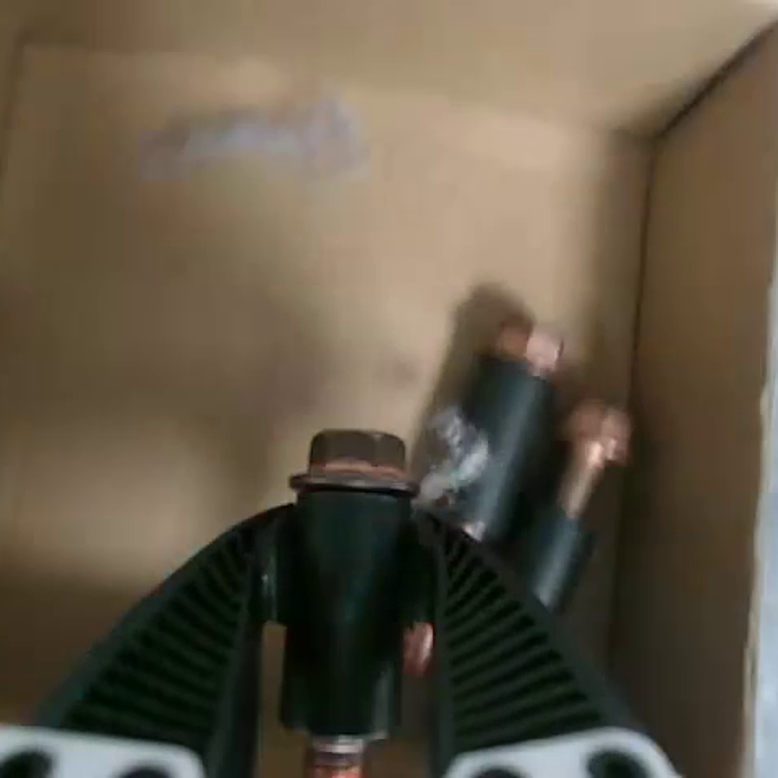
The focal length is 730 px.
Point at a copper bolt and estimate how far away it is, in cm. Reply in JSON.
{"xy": [595, 428], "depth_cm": 15.4}
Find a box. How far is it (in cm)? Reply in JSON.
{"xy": [109, 341], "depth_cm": 15.9}
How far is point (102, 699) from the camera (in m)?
0.082
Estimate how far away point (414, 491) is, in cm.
11.9
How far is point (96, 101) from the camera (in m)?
0.163
